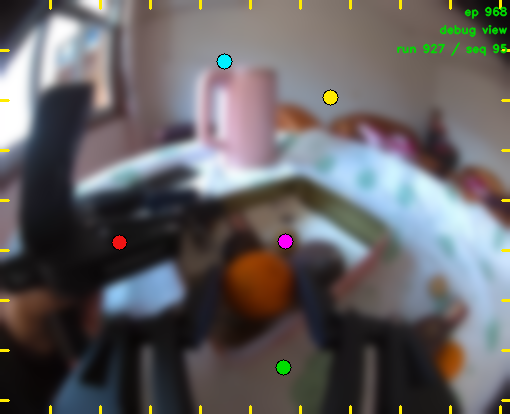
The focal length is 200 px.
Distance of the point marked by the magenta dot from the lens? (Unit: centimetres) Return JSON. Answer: {"value_cm": 19.3}
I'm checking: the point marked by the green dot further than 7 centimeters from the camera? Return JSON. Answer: {"value": true}
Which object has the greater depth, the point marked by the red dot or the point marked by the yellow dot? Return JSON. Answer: {"value": "point marked by the yellow dot"}
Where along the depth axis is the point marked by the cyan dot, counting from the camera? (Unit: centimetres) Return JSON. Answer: {"value_cm": 165.9}
